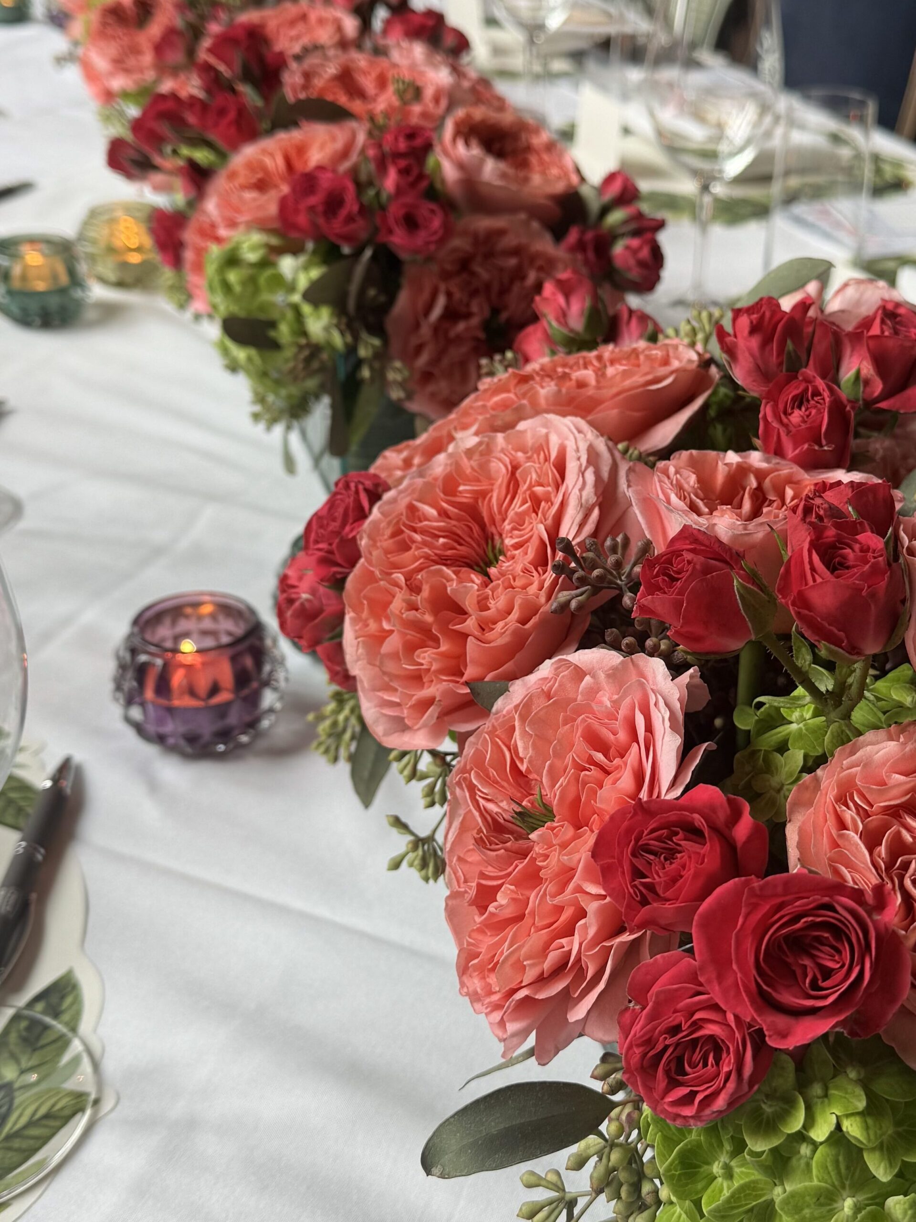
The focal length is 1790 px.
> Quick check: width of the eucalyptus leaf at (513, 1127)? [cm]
2.0 cm
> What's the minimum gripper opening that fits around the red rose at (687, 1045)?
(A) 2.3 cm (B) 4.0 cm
B
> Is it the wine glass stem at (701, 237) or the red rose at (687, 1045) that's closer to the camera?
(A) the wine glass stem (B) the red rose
B
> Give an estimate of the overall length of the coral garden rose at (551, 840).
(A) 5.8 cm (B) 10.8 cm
B
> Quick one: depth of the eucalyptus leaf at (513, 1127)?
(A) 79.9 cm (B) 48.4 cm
B
